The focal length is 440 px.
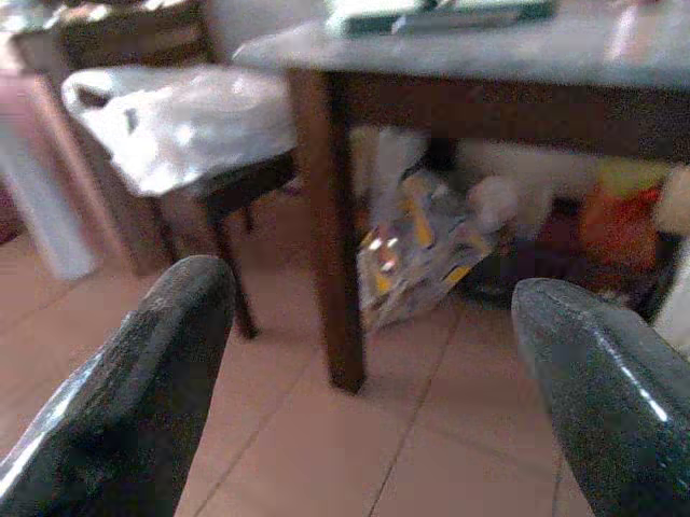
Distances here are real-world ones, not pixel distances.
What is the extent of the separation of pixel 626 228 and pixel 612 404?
1001 millimetres

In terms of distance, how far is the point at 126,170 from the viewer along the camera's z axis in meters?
0.85

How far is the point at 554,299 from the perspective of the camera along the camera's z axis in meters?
0.09

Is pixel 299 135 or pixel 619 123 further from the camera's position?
pixel 299 135

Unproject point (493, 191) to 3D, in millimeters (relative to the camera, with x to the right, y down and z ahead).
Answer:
(333, -147, 995)

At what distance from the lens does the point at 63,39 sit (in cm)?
92.3

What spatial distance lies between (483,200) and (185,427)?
0.99 meters

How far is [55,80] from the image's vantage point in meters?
0.95

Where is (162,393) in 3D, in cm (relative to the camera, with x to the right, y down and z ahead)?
(-2.8, 2.1, 6.5)

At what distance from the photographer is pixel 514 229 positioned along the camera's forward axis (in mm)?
1048

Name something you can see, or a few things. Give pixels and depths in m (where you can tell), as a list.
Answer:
- white plastic bag (177, 123): 0.814 m
- dark table leg (329, 226)
- crumpled bag (426, 242): 0.935 m

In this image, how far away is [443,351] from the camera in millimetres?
1018

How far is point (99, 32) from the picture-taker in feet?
3.16

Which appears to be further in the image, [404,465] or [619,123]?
[404,465]

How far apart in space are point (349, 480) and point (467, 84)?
0.70m

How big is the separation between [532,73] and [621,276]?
2.368ft

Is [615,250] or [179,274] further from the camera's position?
[615,250]

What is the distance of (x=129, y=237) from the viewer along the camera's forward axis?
1192 millimetres
